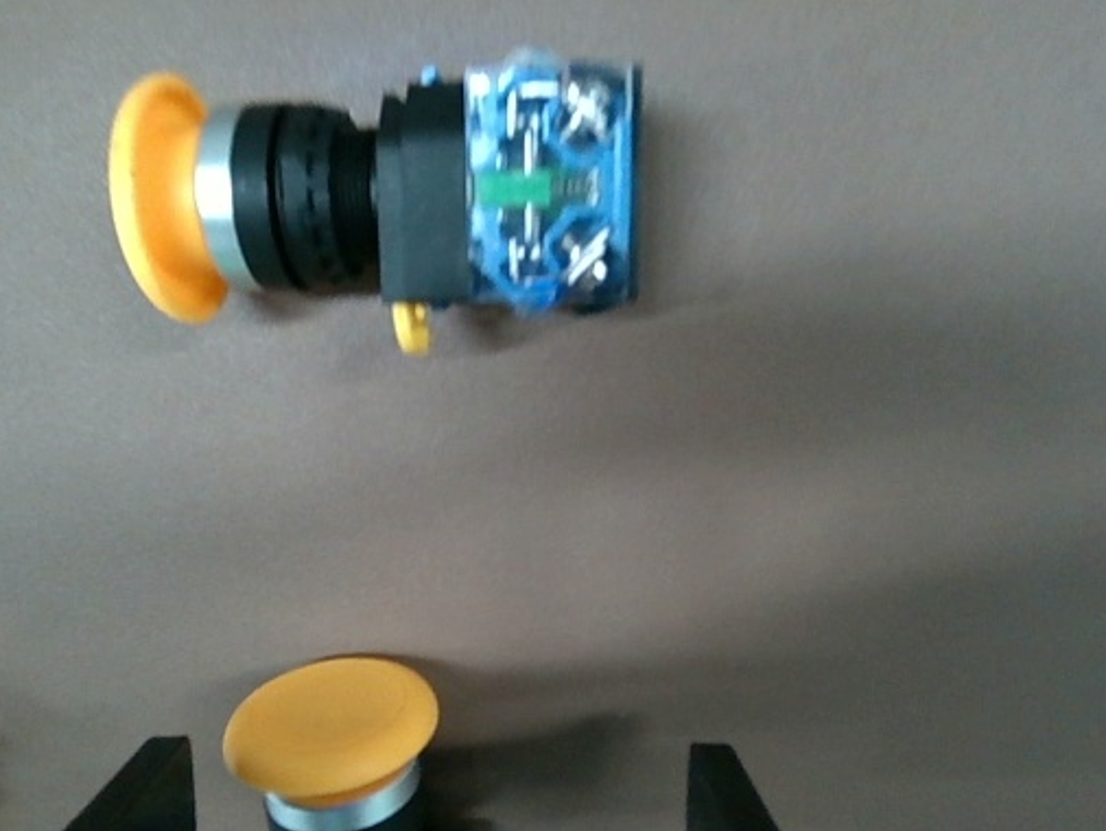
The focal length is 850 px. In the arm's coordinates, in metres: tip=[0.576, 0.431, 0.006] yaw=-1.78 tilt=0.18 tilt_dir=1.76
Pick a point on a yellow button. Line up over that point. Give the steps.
Yellow button: pixel (335, 790)
Spot straight below the gripper: (459, 734)
Error right in the picture ≈ -0.014 m
Error up in the picture ≈ 0.005 m (measured parallel to the ground, though from here the point appears below the landing spot)
Picture right, in the arm's axes = (cos(yaw), sin(yaw)) = (cos(-1.78), sin(-1.78)) = (-0.208, -0.978)
Picture up, in the arm's axes = (-sin(yaw), cos(yaw)) = (0.978, -0.208)
Move = error right × picture right + error up × picture up = -0.014 × (-0.208, -0.978) + 0.005 × (0.978, -0.208) = (0.008, 0.013) m
Goal = tip + move = (0.576, 0.431) + (0.008, 0.013) = (0.584, 0.444) m
Distance to move = √(0.008² + 0.013²) = 0.015 m
Lined up already (within 0.02 m)? 0.015 < 0.02, so yes
